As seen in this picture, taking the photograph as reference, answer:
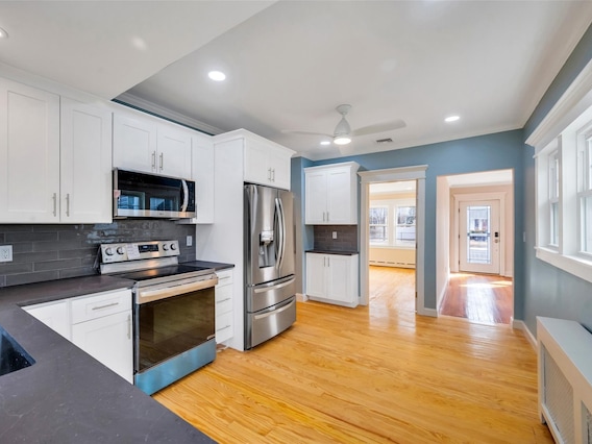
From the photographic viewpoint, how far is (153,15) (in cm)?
135

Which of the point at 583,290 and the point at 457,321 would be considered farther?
the point at 457,321

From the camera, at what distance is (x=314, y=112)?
3147 mm

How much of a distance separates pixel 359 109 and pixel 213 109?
5.12 feet

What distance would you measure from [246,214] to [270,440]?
6.15ft

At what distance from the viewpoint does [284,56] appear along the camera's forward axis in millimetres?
2119

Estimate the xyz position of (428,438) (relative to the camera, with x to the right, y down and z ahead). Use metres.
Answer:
(0.83, 1.36, 1.85)

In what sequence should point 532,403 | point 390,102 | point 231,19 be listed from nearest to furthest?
point 231,19
point 532,403
point 390,102

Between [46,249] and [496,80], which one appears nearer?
[46,249]

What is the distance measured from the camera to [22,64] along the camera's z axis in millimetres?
1685

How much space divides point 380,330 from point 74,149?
11.9ft

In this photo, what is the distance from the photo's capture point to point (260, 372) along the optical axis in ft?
8.48

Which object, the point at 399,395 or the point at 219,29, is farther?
the point at 399,395

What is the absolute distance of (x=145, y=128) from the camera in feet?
8.19

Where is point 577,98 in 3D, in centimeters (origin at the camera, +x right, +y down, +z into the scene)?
(179, -79, 191)

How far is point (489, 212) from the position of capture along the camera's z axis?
7.59 metres

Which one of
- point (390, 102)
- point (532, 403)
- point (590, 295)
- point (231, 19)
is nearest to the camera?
point (231, 19)

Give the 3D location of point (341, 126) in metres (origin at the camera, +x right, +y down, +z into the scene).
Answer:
(0.45, -0.96, 2.90)

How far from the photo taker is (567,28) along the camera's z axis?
76.1 inches

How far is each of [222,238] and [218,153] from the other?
3.04ft

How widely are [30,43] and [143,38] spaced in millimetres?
626

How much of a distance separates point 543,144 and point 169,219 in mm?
3586

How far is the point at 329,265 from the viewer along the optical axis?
468 cm
